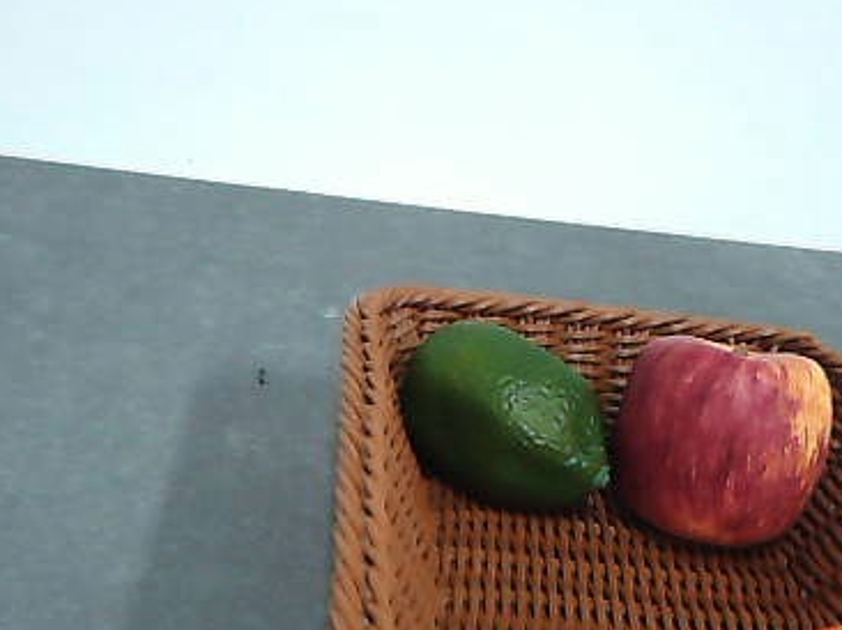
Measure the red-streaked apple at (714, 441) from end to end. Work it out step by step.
Real size ≈ 6.9 cm
Edge pixels: (615, 425), (823, 460)
Size in the image = √((823 − 615)² + (460 − 425)²) = 211 px
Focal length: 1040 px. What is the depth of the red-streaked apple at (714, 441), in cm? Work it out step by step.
Distance = focal length × real size / size in the image = 1040 × 6.9 / 211 = 34.0 cm
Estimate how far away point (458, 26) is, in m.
0.66
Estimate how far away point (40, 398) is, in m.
0.43
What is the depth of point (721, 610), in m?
0.35
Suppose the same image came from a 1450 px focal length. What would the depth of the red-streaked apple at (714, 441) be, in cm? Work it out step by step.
Distance = focal length × real size / size in the image = 1450 × 6.9 / 211 = 47.4 cm
